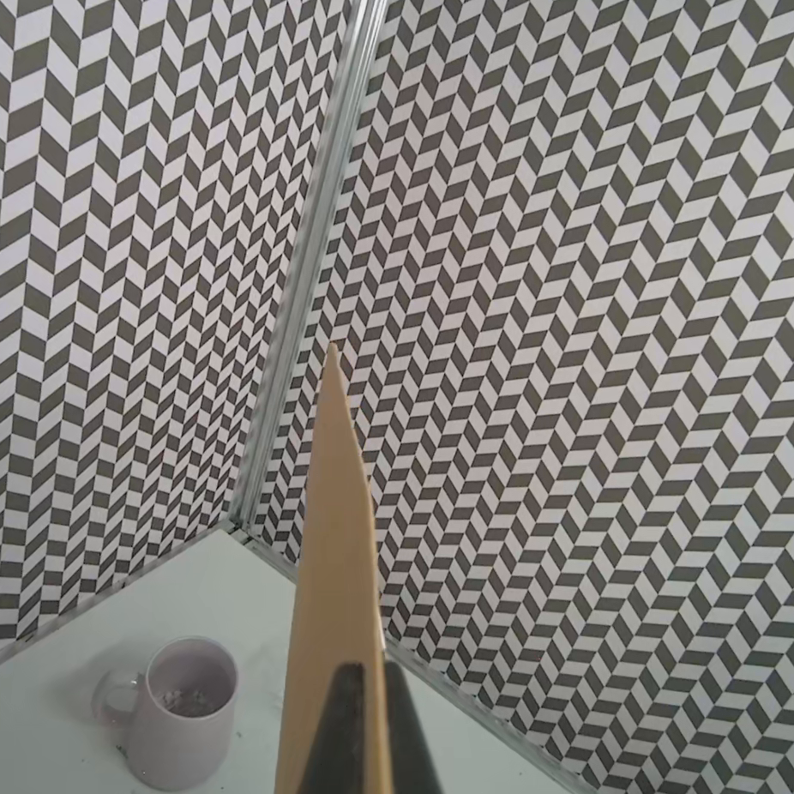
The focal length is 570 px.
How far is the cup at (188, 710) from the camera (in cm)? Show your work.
True span: about 11.8 cm
Opposite edges: (125, 742), (239, 685)
Apparent span = sqrt((239 - 125)^2 + (742 - 685)^2) = 127 px
Distance from the camera = focal length * true span / apparent span = 570 * 11.8 / 127 = 53.0 cm
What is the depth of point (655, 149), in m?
0.583
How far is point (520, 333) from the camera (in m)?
0.672
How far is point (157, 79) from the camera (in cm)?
51.3
